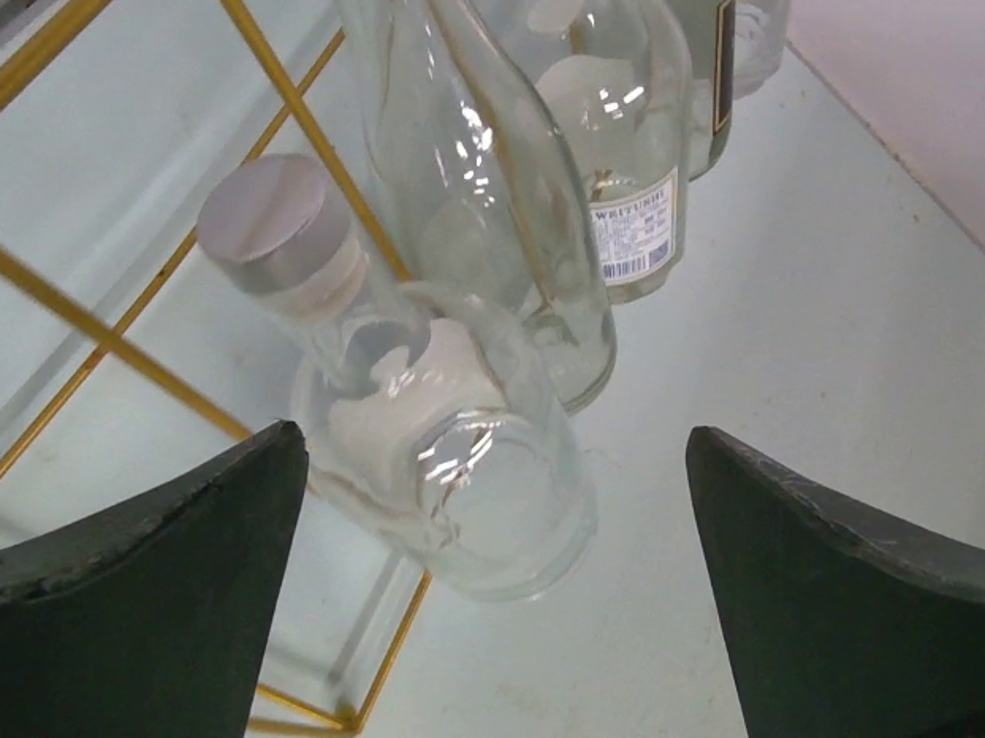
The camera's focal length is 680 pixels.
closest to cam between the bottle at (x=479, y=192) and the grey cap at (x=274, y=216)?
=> grey cap
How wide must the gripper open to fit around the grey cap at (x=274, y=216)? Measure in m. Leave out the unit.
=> 0.031
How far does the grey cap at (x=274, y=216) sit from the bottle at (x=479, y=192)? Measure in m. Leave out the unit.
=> 0.112
